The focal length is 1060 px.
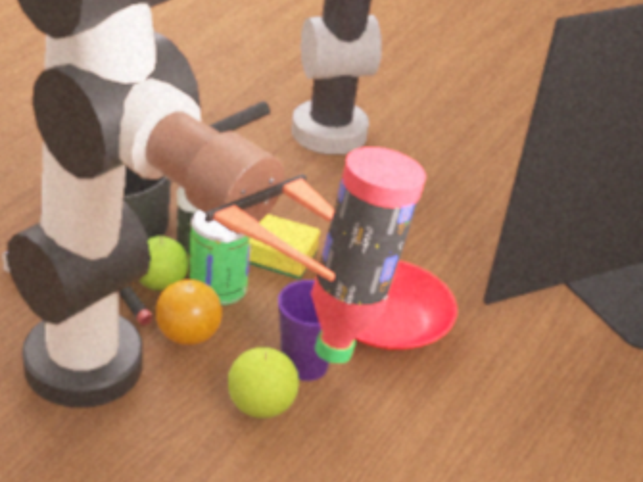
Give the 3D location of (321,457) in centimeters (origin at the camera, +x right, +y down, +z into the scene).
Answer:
(-0.1, 23.5, 115.4)

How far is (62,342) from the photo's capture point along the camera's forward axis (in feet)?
3.77

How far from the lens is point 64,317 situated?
1.08m

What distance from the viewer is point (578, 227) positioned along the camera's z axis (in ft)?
4.18

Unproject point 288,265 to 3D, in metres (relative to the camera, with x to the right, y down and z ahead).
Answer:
(-0.043, 0.033, 1.386)

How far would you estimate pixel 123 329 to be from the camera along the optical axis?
48.43 inches

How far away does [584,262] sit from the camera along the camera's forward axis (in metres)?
1.32

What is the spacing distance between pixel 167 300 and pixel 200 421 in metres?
0.15

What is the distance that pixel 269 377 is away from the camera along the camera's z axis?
1149mm

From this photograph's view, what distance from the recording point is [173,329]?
123.2 centimetres

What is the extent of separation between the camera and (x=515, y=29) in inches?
81.50

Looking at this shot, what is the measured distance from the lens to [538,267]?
1284 millimetres

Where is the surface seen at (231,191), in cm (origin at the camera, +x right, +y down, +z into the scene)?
(-7.3, -4.0, 85.6)
